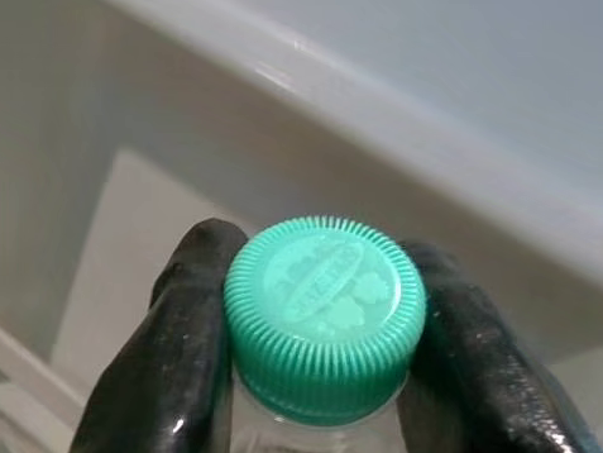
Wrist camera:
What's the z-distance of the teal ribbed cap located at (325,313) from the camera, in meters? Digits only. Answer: 0.072
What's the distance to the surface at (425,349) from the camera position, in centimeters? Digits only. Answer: 7.3
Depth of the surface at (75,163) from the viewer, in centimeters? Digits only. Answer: 30.8
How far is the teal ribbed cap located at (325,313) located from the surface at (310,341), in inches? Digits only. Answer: 0.2
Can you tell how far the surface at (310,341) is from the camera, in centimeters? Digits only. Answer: 6.9
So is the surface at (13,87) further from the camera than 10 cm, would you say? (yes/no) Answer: Yes.
